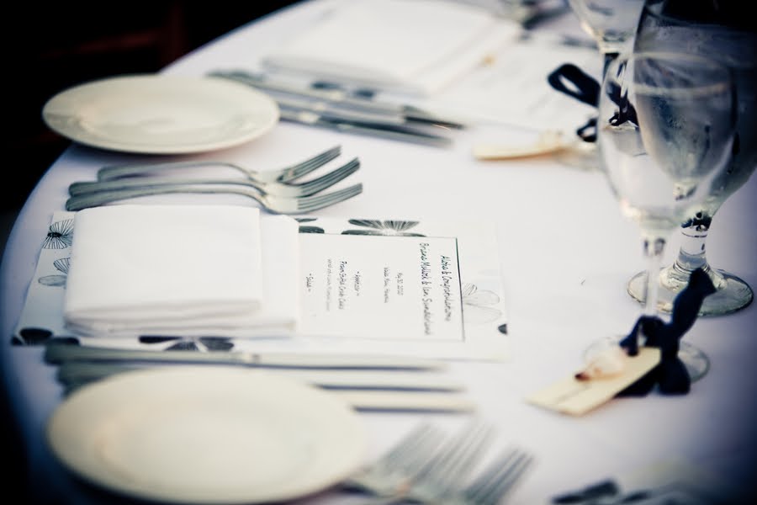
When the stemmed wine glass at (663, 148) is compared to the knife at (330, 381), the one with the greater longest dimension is the knife.
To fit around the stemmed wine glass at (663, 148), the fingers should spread 0.071 m.
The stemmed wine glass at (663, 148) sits 0.755 m from the camera.
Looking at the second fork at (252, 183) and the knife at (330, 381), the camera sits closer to the knife.
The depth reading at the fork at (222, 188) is 0.939 m.
